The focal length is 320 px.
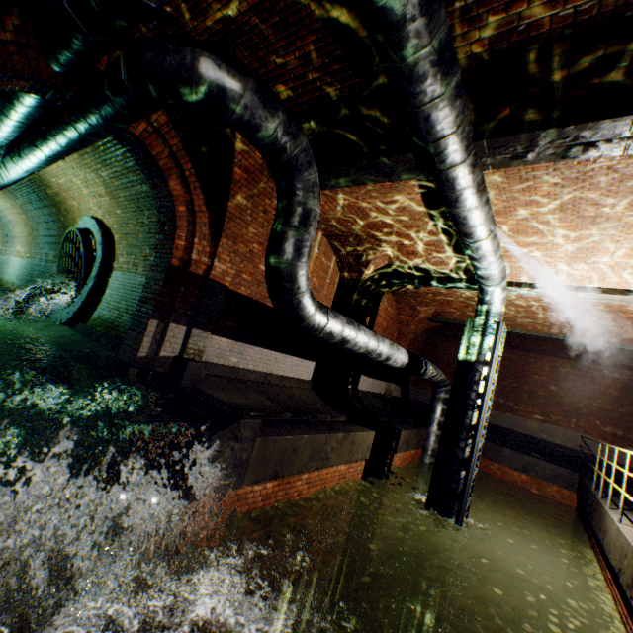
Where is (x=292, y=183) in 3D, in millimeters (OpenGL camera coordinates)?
(-324, 1780, -4234)

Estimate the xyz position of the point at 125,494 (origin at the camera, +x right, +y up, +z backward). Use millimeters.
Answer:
(-2029, -1882, -3355)

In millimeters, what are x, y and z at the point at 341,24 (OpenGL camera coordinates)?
(260, 3017, -3268)

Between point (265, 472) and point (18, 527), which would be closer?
point (18, 527)

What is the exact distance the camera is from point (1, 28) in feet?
11.9

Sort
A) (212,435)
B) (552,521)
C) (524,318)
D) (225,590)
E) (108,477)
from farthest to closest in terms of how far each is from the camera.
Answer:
(552,521)
(524,318)
(225,590)
(212,435)
(108,477)

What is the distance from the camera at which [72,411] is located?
14.0 feet

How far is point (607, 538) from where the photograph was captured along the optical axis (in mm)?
6148

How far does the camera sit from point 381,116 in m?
4.02

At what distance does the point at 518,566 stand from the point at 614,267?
39.4 ft

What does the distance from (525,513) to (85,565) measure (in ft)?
48.1

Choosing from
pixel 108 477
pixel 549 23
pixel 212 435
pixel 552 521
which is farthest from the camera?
pixel 552 521

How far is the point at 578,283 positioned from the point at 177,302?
8239 millimetres

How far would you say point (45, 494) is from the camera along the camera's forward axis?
2.93 m

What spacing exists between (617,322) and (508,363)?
7.01 m

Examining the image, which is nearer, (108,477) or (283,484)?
(108,477)

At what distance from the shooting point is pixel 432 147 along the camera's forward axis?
3.61 m

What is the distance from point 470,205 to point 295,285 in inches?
109

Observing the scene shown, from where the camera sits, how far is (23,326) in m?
8.93

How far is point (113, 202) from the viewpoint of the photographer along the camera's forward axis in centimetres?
860

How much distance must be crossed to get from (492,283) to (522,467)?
963cm

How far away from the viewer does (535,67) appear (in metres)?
2.98

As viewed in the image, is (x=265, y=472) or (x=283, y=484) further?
(x=283, y=484)
